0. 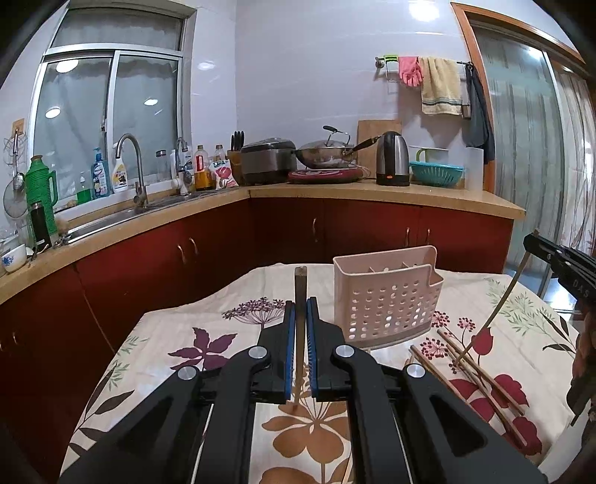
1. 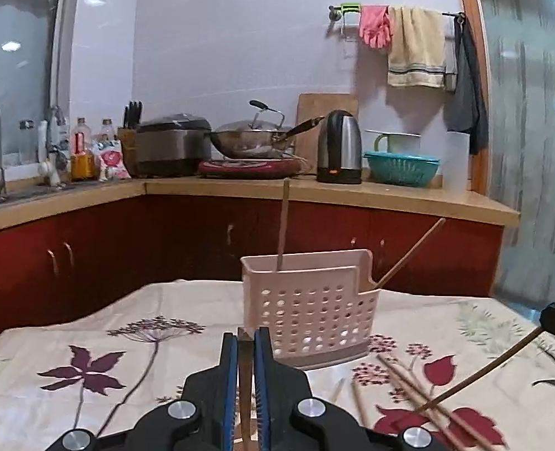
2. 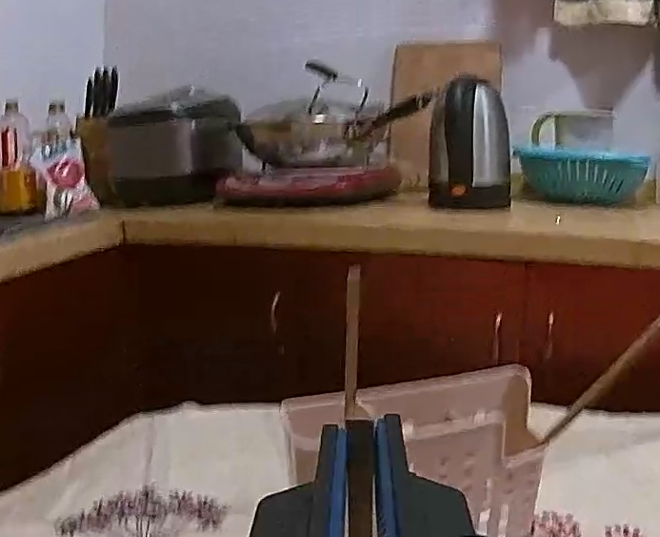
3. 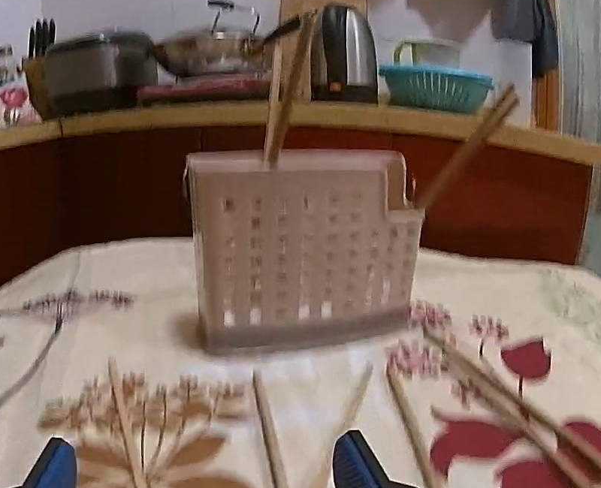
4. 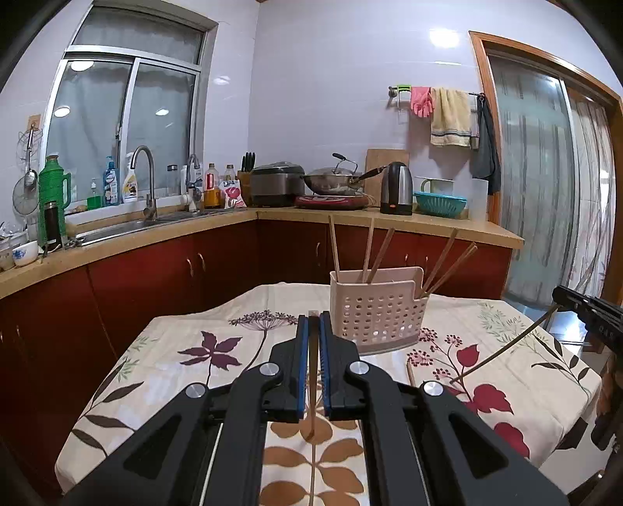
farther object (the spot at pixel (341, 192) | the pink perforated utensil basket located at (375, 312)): spot at pixel (341, 192)
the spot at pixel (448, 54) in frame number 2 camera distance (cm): 127.2
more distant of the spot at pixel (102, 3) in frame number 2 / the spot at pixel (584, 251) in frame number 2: spot at pixel (102, 3) in frame number 2
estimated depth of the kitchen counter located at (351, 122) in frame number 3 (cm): 77.7
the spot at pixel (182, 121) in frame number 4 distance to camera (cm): 126.7
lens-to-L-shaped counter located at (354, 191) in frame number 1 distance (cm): 85.5
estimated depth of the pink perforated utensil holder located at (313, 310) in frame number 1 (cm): 41.5
